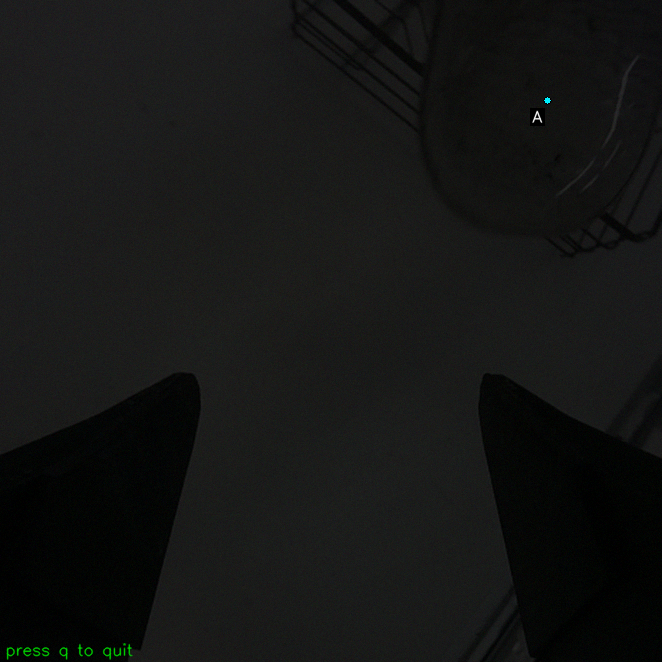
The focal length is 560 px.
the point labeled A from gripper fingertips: 8.4in
